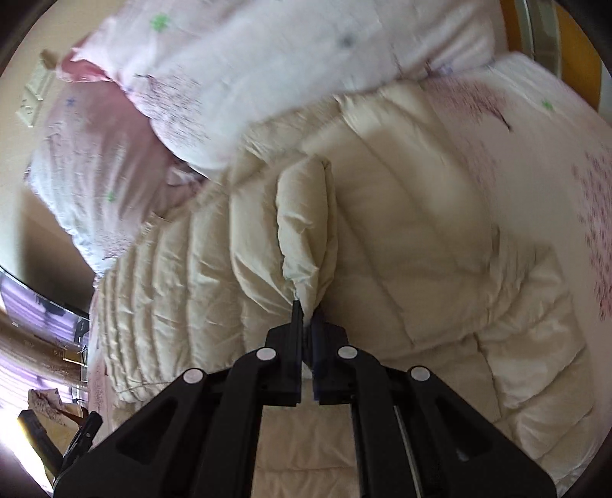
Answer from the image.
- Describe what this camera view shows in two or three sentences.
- A puffy, quilted garment lies spread out on a bed, with pillows behind it. The black fingers of a gripper reach in from the bottom and are at a raised fold of the fabric. Part of a wall with switches or sockets shows at the upper left.
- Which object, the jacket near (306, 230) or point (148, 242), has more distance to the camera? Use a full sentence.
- Of the jacket near (306, 230) and point (148, 242), the one with the larger depth is point (148, 242).
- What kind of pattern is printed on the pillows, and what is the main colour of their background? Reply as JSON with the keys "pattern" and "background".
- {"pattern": "floral", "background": "white"}
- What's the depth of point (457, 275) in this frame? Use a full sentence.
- The camera is separated from point (457, 275) by 10.4 cm.
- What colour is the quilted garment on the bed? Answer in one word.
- Beige
